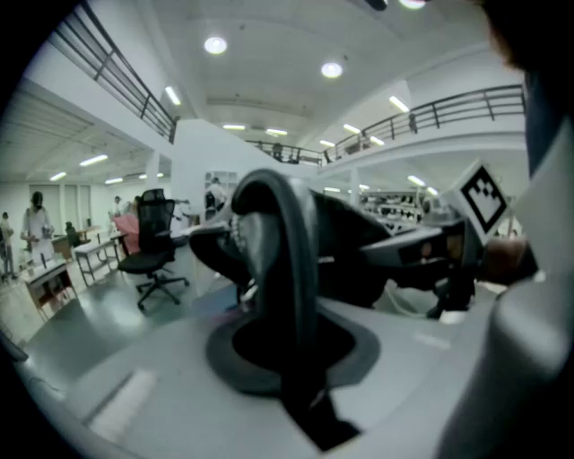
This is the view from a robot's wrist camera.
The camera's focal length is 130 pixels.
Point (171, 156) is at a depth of 2.8 m.
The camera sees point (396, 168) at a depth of 3.1 m.
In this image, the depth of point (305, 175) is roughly 5.8 m.
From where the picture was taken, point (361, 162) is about 3.5 m away.
